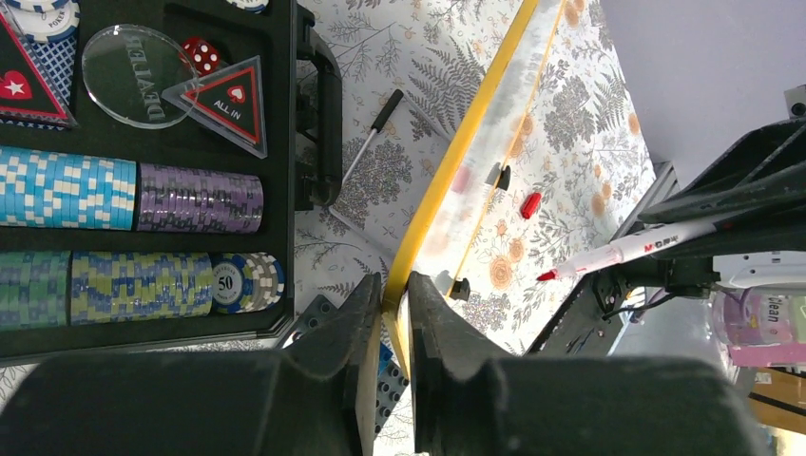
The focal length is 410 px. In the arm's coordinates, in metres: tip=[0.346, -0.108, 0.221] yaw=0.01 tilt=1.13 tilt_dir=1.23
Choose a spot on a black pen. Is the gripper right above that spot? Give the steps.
Black pen: pixel (380, 119)
Where the gripper would land: (267, 286)
Offset right in the picture ≈ 0.117 m
Offset up in the picture ≈ 0.164 m
Picture right, in the arm's axes = (cos(yaw), sin(yaw)) = (cos(0.01), sin(0.01)) = (1.000, 0.010)
Picture up, in the arm's axes = (-sin(yaw), cos(yaw)) = (-0.010, 1.000)
Move = offset right · picture right + offset up · picture up = 0.117 · (1.000, 0.010) + 0.164 · (-0.010, 1.000) = (0.115, 0.165) m
Target = tip + move = (0.346, -0.108) + (0.115, 0.165) = (0.461, 0.057) m
Distance to move = √(0.115² + 0.165²) = 0.201 m
Lined up (within 0.02 m)? 0.201 ≥ 0.02, so no
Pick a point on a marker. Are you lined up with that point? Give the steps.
Marker: pixel (627, 250)
Where the gripper would land: (267, 286)
Offset right in the picture ≈ 0.085 m
Offset up in the picture ≈ 0.015 m
Picture right, in the arm's axes = (cos(yaw), sin(yaw)) = (cos(0.01), sin(0.01)) = (1.000, 0.010)
Picture up, in the arm's axes = (-sin(yaw), cos(yaw)) = (-0.010, 1.000)
Move = offset right · picture right + offset up · picture up = 0.085 · (1.000, 0.010) + 0.015 · (-0.010, 1.000) = (0.085, 0.016) m
Target = tip + move = (0.346, -0.108) + (0.085, 0.016) = (0.431, -0.092) m
Distance to move = √(0.085² + 0.016²) = 0.086 m
Lined up (within 0.02 m)? 0.086 ≥ 0.02, so no
